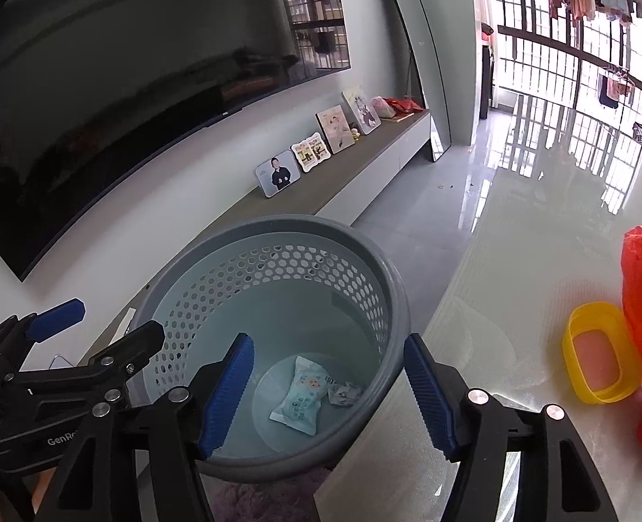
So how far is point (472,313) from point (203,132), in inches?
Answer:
Around 34.5 in.
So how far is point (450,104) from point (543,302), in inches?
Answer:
Around 85.7 in.
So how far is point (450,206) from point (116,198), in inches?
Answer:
Around 58.7 in.
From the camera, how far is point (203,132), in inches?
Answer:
Around 30.0 in.
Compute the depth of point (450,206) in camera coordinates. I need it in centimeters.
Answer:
Around 140.1 cm.
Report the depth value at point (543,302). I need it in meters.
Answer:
Around 0.153 m.
